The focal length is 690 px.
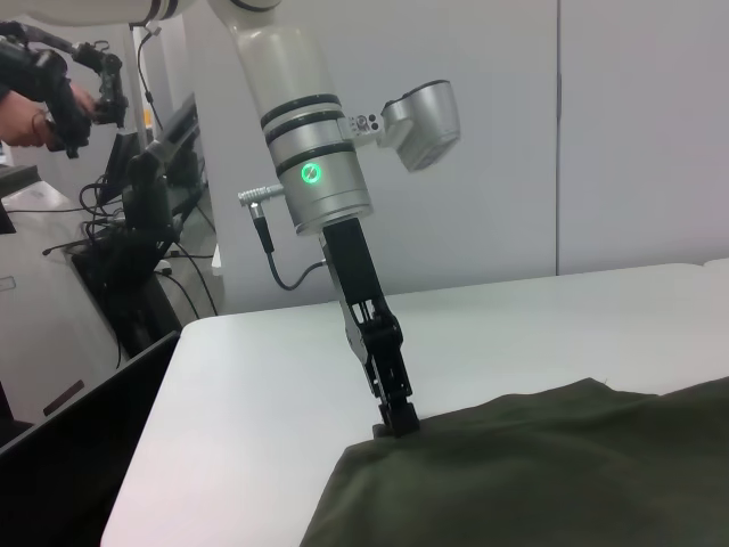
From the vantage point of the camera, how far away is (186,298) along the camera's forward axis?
180.6cm

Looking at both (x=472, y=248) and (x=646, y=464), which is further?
(x=472, y=248)

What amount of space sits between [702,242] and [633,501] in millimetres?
551

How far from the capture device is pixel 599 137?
0.797 m

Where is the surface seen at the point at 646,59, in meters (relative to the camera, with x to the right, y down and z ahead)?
(0.307, -0.241, 0.776)

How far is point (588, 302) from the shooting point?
2.376ft

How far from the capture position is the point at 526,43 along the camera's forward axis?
75.8 cm

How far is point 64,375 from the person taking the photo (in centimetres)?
160.7

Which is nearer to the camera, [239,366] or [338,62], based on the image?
[239,366]

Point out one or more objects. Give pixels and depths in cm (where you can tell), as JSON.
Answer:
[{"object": "person", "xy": [19, 121]}, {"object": "shirt", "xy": [547, 467], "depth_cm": 42.8}]

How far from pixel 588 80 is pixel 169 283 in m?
1.273

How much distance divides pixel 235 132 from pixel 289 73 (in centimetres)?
31.9

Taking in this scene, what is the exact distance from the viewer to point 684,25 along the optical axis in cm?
76.9

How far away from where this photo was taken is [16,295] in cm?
154.1

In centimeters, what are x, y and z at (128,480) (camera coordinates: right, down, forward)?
(-16.3, 13.7, 46.9)

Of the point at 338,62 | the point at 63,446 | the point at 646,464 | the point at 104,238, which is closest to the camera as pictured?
the point at 646,464

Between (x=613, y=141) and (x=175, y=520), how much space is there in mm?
626

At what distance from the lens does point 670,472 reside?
0.416 m
